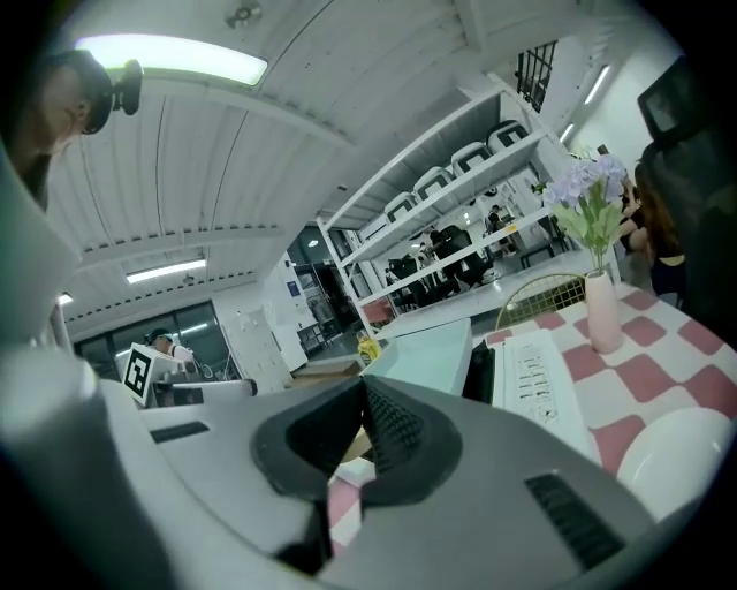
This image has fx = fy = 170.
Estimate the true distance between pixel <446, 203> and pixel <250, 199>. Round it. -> 241 cm
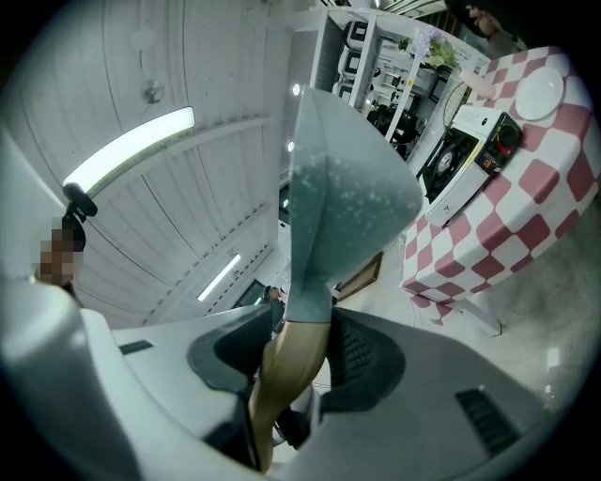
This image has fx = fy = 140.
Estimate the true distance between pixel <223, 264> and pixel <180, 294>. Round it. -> 117 cm
